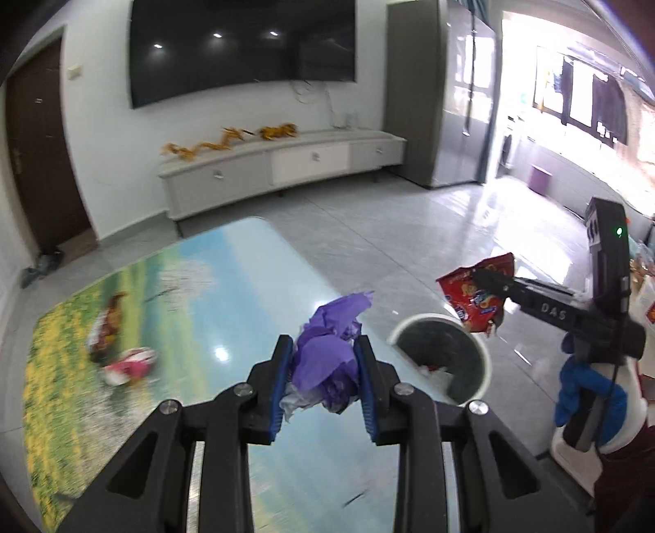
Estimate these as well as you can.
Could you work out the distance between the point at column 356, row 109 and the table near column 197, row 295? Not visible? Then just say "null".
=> ~202 cm
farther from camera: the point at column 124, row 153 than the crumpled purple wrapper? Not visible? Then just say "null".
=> yes
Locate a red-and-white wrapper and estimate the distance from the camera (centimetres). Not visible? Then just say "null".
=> column 129, row 365, 20 cm
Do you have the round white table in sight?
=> no
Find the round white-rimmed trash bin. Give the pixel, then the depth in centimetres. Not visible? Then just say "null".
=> column 440, row 361, 58 cm
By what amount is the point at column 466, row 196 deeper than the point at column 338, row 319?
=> ~177 cm
